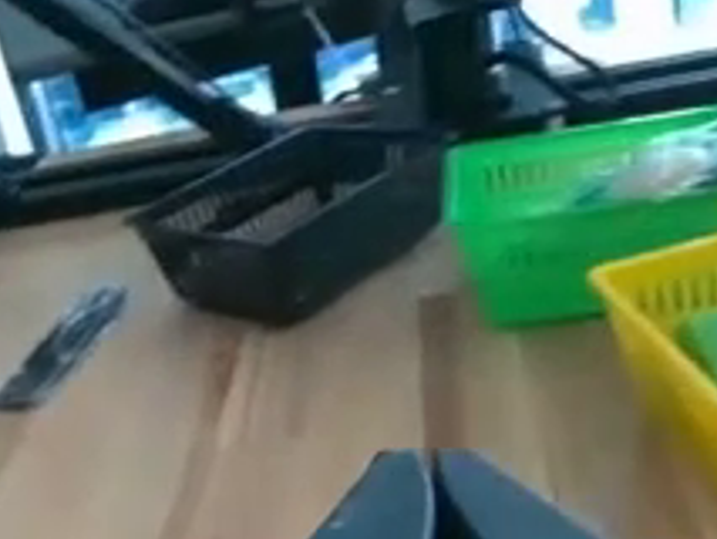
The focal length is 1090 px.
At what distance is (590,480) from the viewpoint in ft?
1.30

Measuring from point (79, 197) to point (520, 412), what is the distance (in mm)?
453

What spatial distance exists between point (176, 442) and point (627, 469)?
191 mm

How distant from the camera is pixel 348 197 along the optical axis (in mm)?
568

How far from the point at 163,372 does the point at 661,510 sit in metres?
0.26

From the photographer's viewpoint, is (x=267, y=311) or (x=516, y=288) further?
(x=267, y=311)

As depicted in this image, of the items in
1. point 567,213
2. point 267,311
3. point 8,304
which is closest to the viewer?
point 567,213

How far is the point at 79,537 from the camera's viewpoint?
0.42m

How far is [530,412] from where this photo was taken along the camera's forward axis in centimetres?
44.3

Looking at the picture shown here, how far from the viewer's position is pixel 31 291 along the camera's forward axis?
0.67 meters

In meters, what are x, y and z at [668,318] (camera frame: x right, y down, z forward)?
(0.120, 0.019, 0.427)

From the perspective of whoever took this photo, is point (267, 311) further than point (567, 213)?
Yes

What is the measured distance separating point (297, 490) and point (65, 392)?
0.549ft

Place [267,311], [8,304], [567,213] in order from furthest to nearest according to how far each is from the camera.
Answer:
[8,304], [267,311], [567,213]

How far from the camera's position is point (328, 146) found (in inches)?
27.25

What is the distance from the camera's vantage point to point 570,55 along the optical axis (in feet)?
2.56

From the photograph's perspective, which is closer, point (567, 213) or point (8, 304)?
point (567, 213)

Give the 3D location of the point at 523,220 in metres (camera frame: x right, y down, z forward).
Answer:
(0.071, -0.021, 0.473)

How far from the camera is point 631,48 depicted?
82.5 centimetres

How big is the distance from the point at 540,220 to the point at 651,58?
0.38 metres

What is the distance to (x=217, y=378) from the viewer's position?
521 millimetres

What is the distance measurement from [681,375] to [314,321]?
0.24 meters

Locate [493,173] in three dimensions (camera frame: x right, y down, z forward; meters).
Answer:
(0.068, -0.048, 0.562)
